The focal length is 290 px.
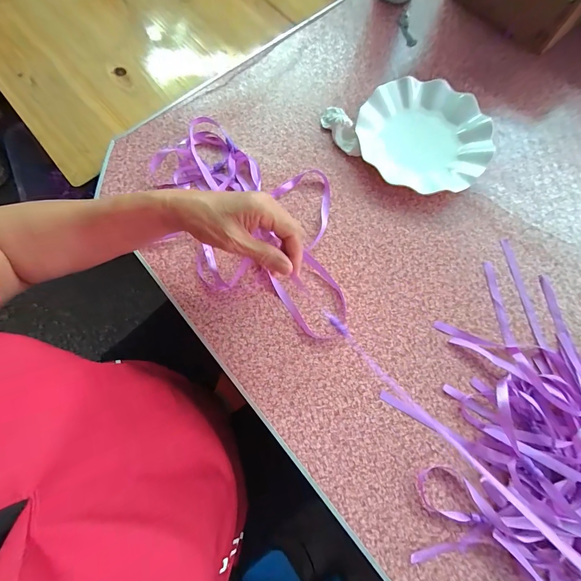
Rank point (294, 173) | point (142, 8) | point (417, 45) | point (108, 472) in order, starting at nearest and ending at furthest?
point (108, 472)
point (294, 173)
point (417, 45)
point (142, 8)

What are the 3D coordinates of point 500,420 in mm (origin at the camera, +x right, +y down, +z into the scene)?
(235, 146, 329)

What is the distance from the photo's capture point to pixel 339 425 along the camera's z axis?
33.1cm

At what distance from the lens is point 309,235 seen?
390 mm

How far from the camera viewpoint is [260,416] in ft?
1.09

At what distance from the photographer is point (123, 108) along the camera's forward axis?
19.33 inches

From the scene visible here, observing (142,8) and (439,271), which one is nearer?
(439,271)

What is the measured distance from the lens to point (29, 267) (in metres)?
0.31

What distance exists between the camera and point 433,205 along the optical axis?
0.40m

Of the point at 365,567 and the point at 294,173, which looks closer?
the point at 294,173

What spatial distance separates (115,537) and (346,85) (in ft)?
1.91

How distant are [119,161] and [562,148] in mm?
640

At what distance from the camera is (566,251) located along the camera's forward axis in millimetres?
385

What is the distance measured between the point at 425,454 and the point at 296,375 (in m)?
0.17

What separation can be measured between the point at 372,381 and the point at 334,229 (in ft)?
0.65

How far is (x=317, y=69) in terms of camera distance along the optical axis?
1.525ft

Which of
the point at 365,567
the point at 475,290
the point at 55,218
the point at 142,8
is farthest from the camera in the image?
the point at 365,567

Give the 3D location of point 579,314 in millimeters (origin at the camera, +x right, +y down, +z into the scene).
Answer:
(361, 31, 366)

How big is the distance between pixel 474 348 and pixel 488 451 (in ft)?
0.36

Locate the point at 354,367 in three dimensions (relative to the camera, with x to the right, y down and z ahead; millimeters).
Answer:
(76, 91, 348)

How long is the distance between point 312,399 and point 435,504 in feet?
0.54

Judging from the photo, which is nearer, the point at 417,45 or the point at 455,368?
the point at 455,368

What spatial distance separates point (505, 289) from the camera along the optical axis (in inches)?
14.72
